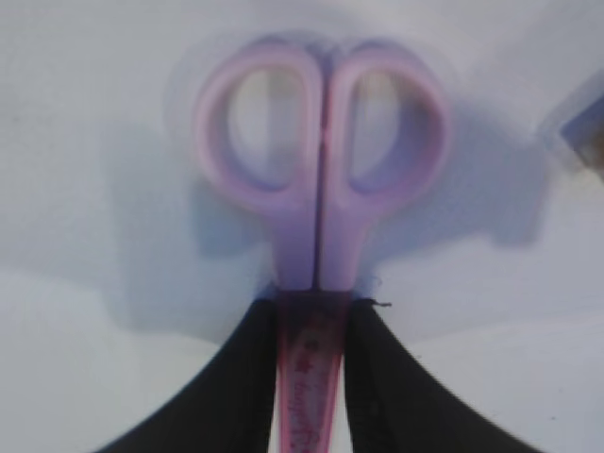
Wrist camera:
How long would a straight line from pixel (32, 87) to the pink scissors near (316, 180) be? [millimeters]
Around 63 mm, point to point.
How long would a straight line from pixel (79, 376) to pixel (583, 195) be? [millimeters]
Around 140 mm, point to point.
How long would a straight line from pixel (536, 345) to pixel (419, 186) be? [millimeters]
Around 64 mm, point to point.
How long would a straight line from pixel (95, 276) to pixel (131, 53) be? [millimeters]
Around 56 mm, point to point.
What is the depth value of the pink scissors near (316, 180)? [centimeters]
Roughly 10.3 cm from the viewpoint.
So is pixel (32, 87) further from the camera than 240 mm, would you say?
no
